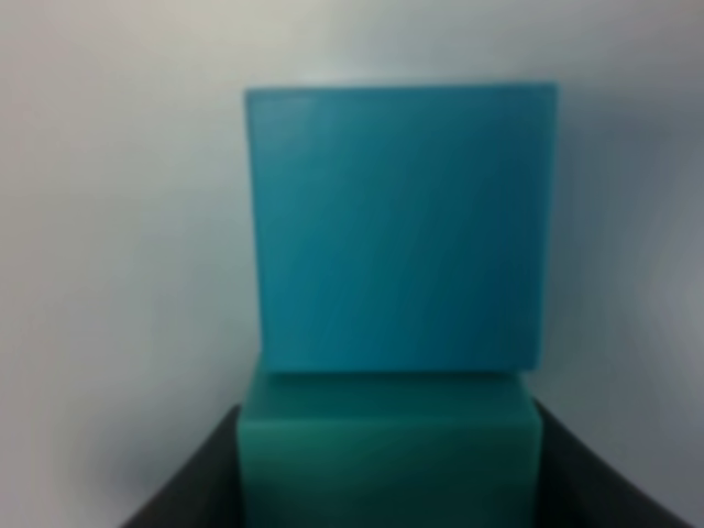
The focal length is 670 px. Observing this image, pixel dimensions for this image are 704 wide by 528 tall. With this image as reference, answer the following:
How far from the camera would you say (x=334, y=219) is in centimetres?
9.7

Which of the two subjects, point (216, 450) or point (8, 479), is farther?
point (8, 479)

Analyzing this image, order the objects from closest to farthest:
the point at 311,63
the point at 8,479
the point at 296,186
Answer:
the point at 296,186 → the point at 311,63 → the point at 8,479

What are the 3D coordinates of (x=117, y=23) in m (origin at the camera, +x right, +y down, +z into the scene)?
(-0.042, -0.043, 0.119)

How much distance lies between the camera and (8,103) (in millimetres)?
123

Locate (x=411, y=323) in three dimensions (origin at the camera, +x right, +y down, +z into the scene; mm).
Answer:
(9, 9, 102)

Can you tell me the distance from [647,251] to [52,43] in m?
0.115

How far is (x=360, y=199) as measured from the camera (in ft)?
0.316

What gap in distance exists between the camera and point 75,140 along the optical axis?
0.410 ft

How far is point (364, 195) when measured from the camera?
3.79 inches

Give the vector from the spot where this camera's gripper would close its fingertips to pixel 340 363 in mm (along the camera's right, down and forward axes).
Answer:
(-5, -15, -16)

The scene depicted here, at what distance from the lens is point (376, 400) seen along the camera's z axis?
0.104m

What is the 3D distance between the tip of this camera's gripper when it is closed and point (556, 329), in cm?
4.3

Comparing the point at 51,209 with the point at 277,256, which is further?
the point at 51,209

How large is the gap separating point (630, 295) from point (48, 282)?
0.369ft

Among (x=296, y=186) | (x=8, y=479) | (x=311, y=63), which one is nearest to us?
(x=296, y=186)

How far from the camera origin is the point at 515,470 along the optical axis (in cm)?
10.3

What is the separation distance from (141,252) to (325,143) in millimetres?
54

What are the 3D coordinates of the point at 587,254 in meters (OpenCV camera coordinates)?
(0.044, -0.002, 0.128)

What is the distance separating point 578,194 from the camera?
12.6 cm

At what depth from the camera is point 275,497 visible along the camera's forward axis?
10.4cm

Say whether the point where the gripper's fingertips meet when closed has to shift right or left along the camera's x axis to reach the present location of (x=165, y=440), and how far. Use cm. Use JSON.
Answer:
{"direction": "left", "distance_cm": 4.1}

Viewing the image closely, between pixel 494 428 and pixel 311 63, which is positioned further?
pixel 311 63

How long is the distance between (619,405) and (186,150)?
8.8 cm

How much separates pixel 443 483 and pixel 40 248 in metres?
0.087

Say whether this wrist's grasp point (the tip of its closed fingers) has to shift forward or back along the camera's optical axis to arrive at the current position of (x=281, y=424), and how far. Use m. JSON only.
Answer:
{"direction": "back", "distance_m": 0.020}
